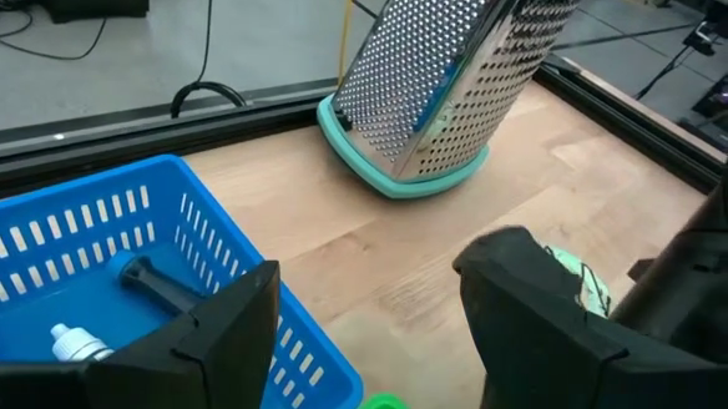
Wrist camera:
To make space for a caption beside the grater, away from the small bottle at <77, 347>, should the image be padded on the left or right edge? -> Right
Sliding the small bottle at <77, 347> straight sideways out of the frame, which way is the shorter trip, left or right? -> Left
Would the blue basket at <23, 250> be cut away before the middle if you cropped the photo bit by bit from its left side? -> Yes
